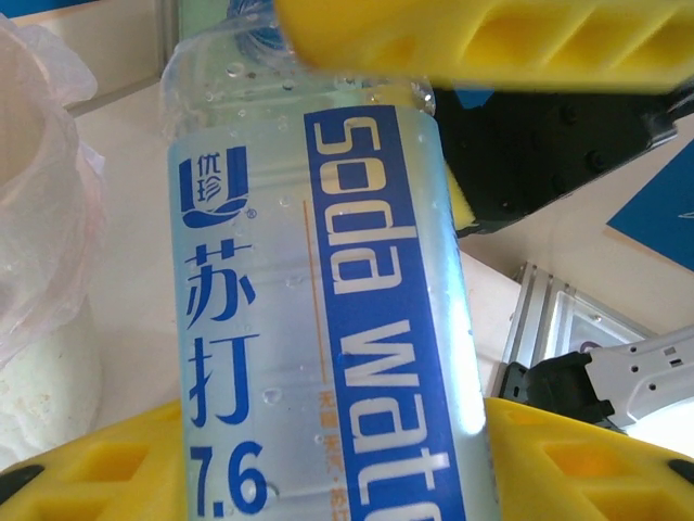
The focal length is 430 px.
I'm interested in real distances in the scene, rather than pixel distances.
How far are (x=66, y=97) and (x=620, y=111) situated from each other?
0.777 ft

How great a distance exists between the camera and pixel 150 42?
721 mm

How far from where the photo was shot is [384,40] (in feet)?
0.18

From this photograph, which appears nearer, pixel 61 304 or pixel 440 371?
pixel 440 371

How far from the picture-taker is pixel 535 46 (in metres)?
0.06

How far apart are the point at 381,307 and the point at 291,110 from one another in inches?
1.41

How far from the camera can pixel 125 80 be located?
0.71 m

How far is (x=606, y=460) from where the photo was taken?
0.224ft

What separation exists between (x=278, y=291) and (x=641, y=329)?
2.596ft

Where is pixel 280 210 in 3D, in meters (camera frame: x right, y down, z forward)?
(-0.010, -0.008, 0.066)

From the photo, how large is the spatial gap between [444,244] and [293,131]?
3.1cm

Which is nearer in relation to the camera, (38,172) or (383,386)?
(383,386)

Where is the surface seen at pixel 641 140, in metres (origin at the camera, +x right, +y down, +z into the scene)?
(0.073, -0.030, 0.105)

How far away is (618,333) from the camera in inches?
26.02

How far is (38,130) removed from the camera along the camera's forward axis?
0.20m

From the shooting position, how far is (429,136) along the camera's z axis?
0.07 meters

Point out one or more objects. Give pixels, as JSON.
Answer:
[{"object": "soda water bottle", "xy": [325, 282]}]

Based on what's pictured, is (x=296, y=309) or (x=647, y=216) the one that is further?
(x=647, y=216)
